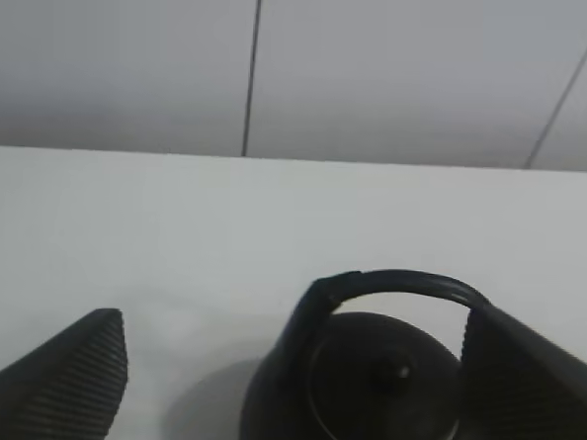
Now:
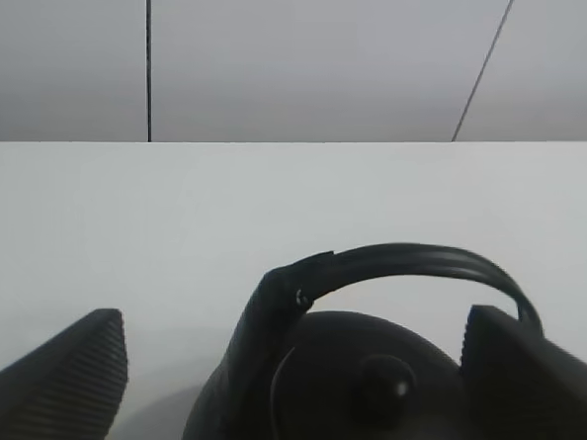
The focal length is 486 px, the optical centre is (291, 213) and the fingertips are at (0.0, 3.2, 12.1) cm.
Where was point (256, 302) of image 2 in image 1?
[304, 301]
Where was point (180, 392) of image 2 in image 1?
[245, 360]
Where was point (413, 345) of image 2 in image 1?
[418, 339]
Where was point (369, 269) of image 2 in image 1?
[383, 285]
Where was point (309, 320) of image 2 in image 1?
[338, 318]
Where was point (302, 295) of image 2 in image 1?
[335, 298]
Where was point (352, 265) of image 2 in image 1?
[372, 281]
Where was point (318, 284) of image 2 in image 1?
[346, 292]
